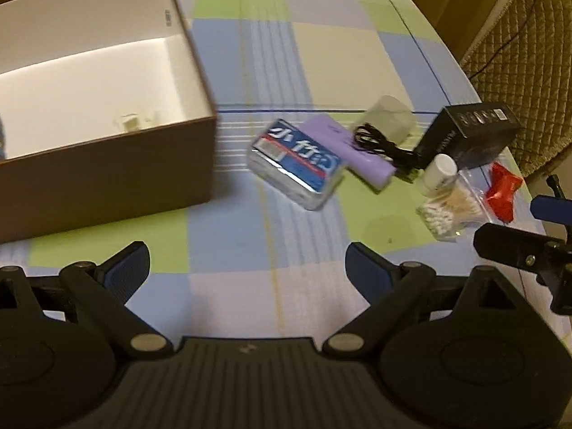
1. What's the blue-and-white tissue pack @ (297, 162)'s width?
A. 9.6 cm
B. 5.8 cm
B
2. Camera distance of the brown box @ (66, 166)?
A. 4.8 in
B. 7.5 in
B
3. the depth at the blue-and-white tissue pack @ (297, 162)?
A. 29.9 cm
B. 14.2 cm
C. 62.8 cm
A
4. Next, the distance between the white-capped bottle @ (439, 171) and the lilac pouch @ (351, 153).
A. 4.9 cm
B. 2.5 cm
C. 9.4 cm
C
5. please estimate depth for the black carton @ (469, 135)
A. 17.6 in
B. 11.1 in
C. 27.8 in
B
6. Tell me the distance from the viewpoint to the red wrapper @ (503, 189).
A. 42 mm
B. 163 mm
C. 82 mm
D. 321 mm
D
